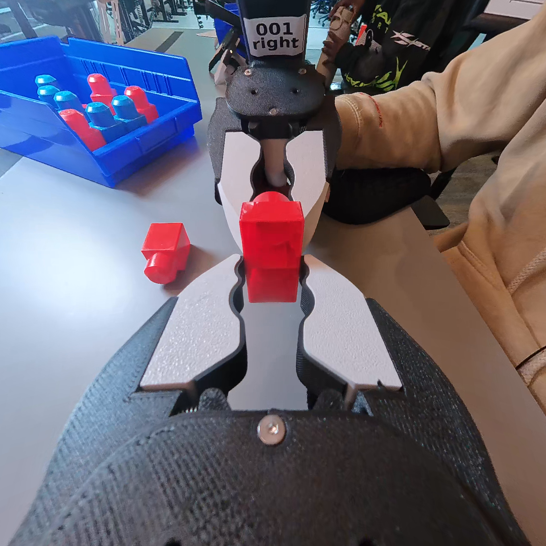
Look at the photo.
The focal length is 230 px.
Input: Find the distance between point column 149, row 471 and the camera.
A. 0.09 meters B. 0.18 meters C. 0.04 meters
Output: C
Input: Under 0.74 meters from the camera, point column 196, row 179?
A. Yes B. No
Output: A
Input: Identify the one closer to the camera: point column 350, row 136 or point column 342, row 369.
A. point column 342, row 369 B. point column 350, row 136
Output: A
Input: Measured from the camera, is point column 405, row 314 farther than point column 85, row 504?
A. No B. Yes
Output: B
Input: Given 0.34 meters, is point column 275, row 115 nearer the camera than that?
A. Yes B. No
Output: A
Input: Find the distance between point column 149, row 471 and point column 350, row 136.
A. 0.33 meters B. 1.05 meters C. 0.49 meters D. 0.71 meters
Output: A
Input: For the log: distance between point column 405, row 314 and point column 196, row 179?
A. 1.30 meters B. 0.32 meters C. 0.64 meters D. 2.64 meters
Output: B
